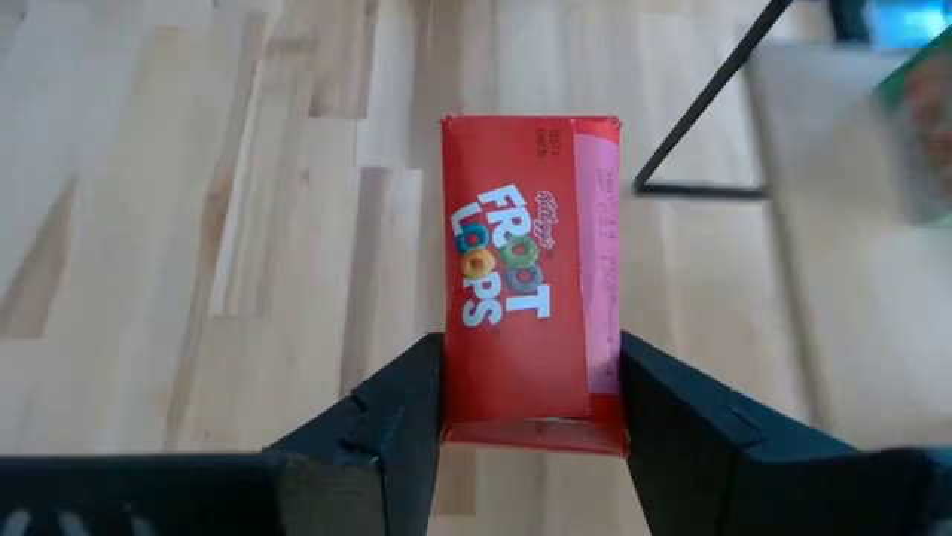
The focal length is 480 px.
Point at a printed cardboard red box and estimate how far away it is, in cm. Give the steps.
Location: (530, 166)
Edge pixels: (533, 117), (535, 446)
Apparent size = √((535 - 533)² + (446 - 117)²) = 329 px
Actual size ≈ 6.8 cm
Depth = focal length × actual size / apparent size = 480 × 6.8 / 329 = 9.9 cm
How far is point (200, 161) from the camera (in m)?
0.343
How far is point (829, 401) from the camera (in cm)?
17.6
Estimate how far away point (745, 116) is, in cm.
39.7
